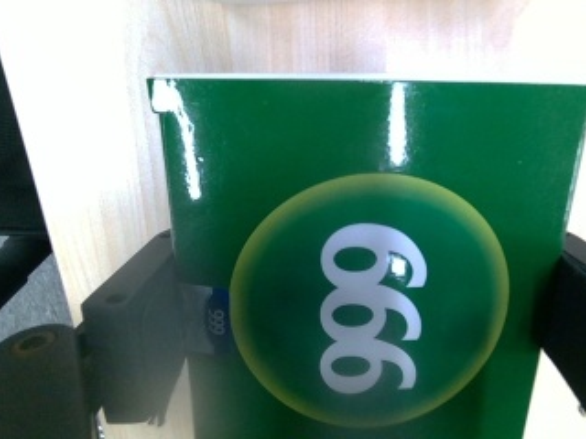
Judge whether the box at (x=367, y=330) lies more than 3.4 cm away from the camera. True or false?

true

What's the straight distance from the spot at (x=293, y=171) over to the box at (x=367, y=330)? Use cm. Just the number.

3.5

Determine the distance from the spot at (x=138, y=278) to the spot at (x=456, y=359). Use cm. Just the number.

6.5

